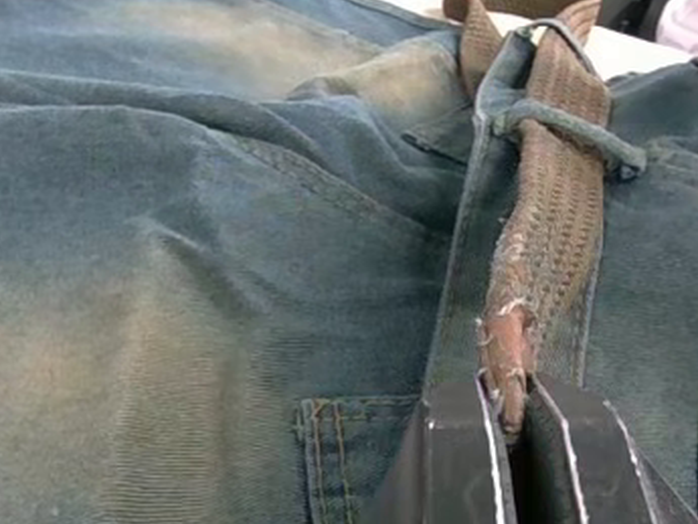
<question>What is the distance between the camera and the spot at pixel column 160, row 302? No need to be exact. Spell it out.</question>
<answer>Twenty-two centimetres</answer>
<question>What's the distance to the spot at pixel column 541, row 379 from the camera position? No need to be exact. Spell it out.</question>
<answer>Nine centimetres</answer>
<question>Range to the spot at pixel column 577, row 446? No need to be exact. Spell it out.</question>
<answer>Seven centimetres</answer>
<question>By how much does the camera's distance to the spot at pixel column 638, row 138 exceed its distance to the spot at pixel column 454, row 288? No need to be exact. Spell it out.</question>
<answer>Seven centimetres</answer>
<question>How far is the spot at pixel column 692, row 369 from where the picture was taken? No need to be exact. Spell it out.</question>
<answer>Twenty-one centimetres</answer>
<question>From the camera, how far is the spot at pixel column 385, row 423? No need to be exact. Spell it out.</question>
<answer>Nineteen centimetres</answer>
